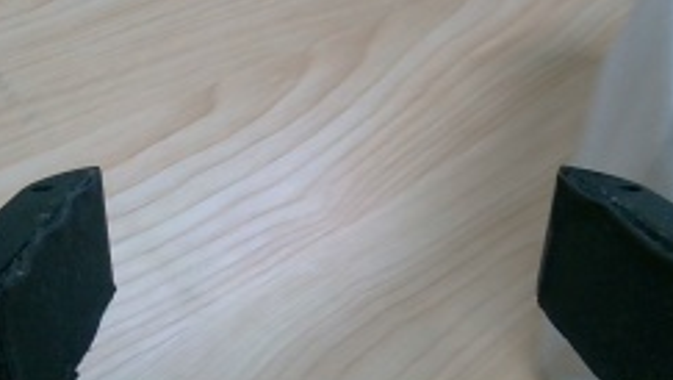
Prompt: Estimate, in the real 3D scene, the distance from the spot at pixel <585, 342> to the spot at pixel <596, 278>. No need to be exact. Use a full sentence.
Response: Measured in 3D, the distance from the spot at pixel <585, 342> to the spot at pixel <596, 278> is 0.01 m.

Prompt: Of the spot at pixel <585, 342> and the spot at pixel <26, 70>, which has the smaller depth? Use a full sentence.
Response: Checking the spot at pixel <585, 342> against the spot at pixel <26, 70>, the one with less depth is the spot at pixel <585, 342>.

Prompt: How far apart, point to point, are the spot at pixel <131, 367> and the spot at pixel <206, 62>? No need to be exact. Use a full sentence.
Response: A straight line from the spot at pixel <131, 367> to the spot at pixel <206, 62> would be 0.14 m long.

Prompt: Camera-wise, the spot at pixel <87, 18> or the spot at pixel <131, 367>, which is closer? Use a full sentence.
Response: Checking the spot at pixel <87, 18> against the spot at pixel <131, 367>, the one with less depth is the spot at pixel <131, 367>.

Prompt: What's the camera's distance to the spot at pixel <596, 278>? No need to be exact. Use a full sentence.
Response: The range from the camera to the spot at pixel <596, 278> is 0.09 m.

